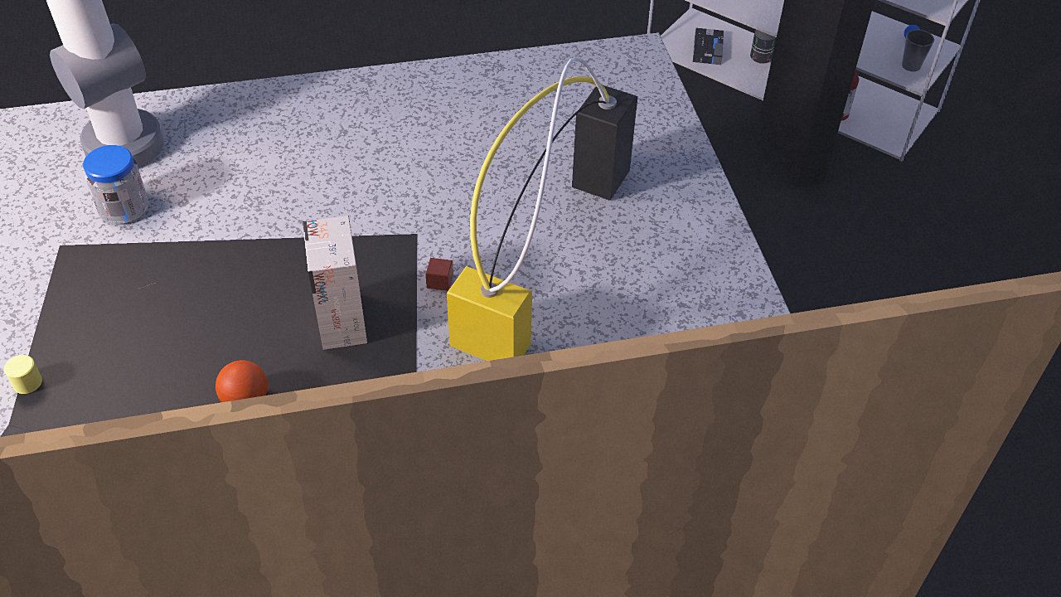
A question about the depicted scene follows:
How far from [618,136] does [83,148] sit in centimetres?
84.3

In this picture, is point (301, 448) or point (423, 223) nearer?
point (301, 448)

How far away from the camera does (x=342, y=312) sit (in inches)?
61.32

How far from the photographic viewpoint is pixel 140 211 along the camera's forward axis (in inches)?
69.35

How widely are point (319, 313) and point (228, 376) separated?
0.145 metres

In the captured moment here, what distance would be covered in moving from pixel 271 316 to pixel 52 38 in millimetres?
2216

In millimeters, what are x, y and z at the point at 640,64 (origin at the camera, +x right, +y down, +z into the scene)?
(193, -412, 2042)

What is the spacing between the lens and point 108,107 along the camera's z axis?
1.770 m

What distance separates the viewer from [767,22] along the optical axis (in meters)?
3.161

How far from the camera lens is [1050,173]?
122.52 inches

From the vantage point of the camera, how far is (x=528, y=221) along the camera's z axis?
178.0cm

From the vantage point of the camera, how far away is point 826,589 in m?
1.352

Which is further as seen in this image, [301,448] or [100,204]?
[100,204]

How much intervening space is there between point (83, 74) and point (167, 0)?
6.601ft

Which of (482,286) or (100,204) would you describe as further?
(100,204)

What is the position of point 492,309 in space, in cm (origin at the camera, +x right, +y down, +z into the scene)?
(-4.9, 1.5, 151.2)

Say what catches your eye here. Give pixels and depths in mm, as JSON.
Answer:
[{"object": "ball", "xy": [240, 381], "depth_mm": 1492}, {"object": "cylinder", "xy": [23, 374], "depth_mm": 1524}]

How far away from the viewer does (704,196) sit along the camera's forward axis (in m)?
1.824
